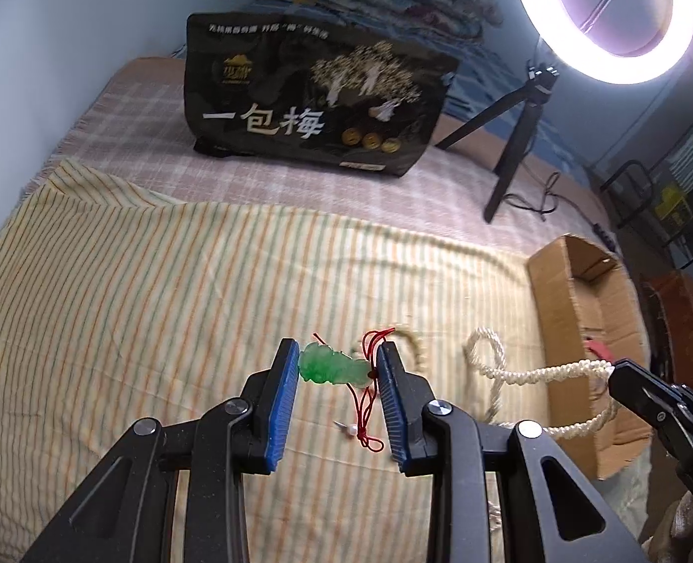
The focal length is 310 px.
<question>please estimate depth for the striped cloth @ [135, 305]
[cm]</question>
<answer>Its depth is about 18.3 cm.</answer>
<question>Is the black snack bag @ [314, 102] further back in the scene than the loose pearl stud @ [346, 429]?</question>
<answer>Yep.</answer>
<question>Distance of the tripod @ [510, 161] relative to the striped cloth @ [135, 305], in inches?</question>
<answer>15.5 in</answer>
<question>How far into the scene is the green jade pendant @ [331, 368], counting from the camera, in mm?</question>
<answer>117 mm.</answer>
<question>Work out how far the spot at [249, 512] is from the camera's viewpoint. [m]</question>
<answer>About 0.151 m.</answer>
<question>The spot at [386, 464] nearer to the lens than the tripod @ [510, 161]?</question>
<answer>Yep.</answer>
